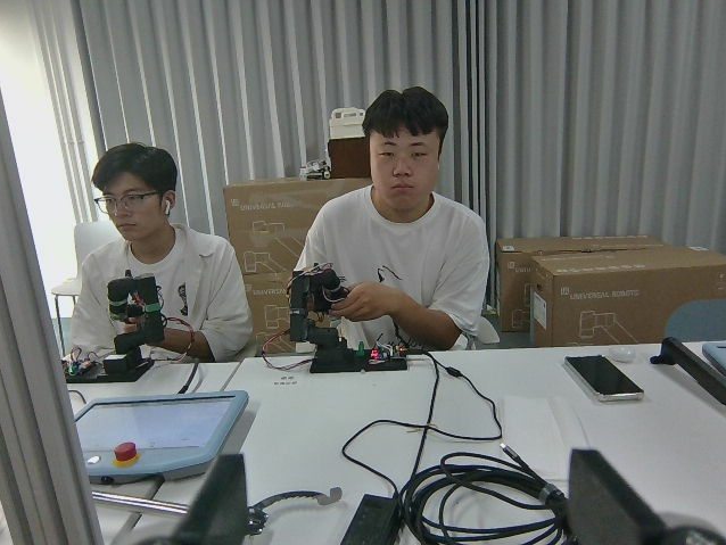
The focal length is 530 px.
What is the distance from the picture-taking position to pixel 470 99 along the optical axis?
308.1cm

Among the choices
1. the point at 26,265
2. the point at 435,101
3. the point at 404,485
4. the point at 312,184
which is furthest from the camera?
the point at 312,184

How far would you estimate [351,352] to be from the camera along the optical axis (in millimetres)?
1094

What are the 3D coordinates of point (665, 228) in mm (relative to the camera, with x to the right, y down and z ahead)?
(1884, -277, 3251)

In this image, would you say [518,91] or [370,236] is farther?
[518,91]

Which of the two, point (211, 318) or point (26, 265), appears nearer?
point (26, 265)

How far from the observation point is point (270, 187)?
107.92 inches

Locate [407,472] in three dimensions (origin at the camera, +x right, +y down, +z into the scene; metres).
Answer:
(0.063, 0.281, 0.740)

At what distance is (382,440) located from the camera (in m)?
0.819

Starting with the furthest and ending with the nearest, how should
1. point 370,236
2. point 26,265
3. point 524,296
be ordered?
point 524,296 → point 370,236 → point 26,265

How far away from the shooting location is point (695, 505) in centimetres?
63.9

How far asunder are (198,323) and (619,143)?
9.124 ft

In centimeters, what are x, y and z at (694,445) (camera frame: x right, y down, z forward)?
(48.1, 25.1, 75.5)

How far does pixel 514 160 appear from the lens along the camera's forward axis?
10.452 ft

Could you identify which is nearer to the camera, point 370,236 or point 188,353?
point 188,353

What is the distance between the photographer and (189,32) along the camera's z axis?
2.968 meters

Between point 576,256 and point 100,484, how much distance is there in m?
2.584

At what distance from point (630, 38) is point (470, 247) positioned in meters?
2.379

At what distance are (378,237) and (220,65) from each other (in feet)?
6.989

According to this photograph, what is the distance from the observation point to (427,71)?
305.3 cm

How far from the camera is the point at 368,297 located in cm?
123.8

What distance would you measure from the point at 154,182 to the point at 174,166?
0.095m

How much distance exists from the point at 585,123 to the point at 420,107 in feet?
7.542
